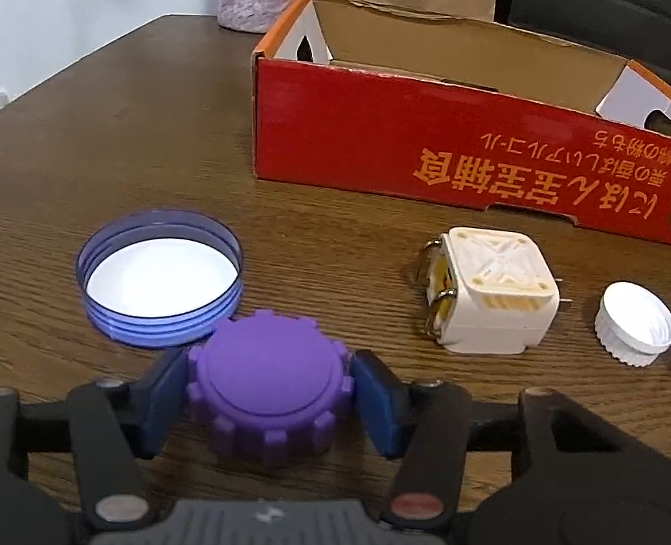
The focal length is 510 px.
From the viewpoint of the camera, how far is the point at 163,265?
7.89 inches

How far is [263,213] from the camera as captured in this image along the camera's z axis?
0.818 ft

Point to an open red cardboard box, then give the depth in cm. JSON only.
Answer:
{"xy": [492, 152], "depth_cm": 24.8}

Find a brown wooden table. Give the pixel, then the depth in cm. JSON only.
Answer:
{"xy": [19, 166], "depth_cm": 26.1}

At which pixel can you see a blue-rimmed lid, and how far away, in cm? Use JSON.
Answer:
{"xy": [159, 285], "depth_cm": 19.1}

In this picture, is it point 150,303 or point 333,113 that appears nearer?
point 150,303

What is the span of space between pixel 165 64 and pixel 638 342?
0.430 meters

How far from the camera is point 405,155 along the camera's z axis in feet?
0.835

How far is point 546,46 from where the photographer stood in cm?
40.9

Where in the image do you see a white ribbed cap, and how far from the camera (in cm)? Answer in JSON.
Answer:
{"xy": [635, 322], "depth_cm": 19.3}

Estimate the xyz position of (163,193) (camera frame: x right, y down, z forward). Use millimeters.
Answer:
(-91, -41, 254)

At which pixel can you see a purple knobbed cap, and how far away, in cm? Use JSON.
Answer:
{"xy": [269, 395], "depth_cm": 13.3}

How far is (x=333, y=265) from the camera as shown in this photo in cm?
22.5

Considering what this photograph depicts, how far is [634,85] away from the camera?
391 millimetres

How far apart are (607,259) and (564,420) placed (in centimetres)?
19.9

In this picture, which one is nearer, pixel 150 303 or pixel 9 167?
pixel 150 303

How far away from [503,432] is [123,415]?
0.268 feet

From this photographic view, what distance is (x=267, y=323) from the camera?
152 millimetres

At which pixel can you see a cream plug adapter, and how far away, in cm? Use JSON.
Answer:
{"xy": [492, 301], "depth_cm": 17.3}

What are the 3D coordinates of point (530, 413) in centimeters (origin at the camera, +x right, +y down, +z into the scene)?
(4.0, 2.9, 9.4)

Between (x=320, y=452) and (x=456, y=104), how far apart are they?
173 mm

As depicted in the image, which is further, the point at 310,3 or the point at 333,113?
the point at 310,3

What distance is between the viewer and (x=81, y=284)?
173 mm
